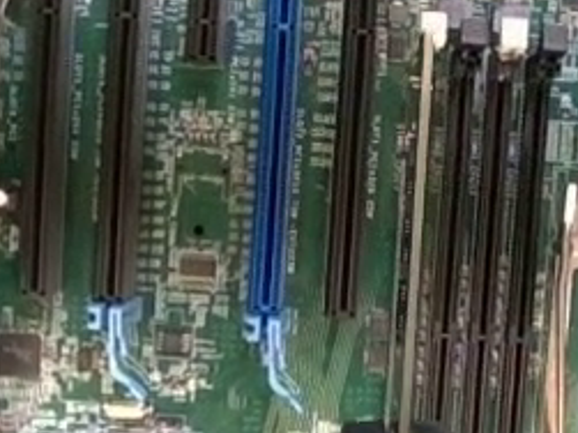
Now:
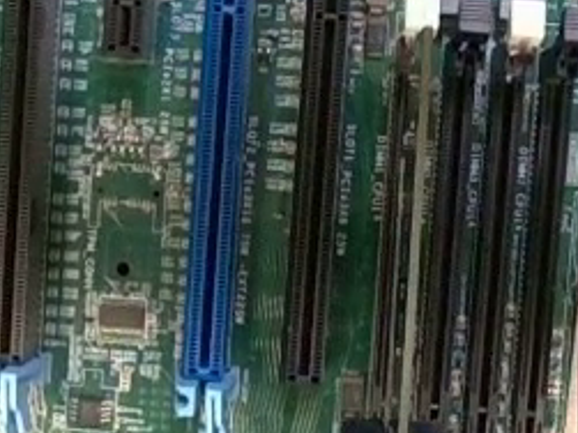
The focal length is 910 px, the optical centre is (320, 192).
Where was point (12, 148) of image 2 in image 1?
[116, 135]
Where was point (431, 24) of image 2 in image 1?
[440, 36]
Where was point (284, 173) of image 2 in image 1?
[325, 154]
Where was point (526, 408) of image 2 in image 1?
[516, 336]
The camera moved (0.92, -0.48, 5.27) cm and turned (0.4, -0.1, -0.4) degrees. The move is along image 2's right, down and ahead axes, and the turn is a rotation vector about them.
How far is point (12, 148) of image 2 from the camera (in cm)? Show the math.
Same point in image 1: (116, 135)
Lens distortion: small
Without the rotation = (116, 135) rotated by (-0.4, 0.1, 0.4) degrees = (118, 140)
Shift in x = 118 − 12 = 106 px
Pixels from centre = 118 − 320 = -202 px
Depth = (focal length × move right − pixels from centre × move ahead) ÷ shift = (910 × 0.92 − (-202) × 5.27) ÷ 106 = (837.2 − (-1064.54)) ÷ 106 = 1901.74 ÷ 106 = 17.9 cm
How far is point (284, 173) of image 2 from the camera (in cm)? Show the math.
Same point in image 1: (325, 154)
Lens distortion: small
Without the rotation = (325, 154) rotated by (-0.4, 0.1, 0.4) degrees = (327, 160)
Shift in x = 327 − 284 = 43 px
Pixels from centre = 327 − 320 = 7 px
Depth = (focal length × move right − pixels from centre × move ahead) ÷ shift = (910 × 0.92 − 7 × 5.27) ÷ 43 = (837.2 − 36.89) ÷ 43 = 800.31 ÷ 43 = 18.6 cm
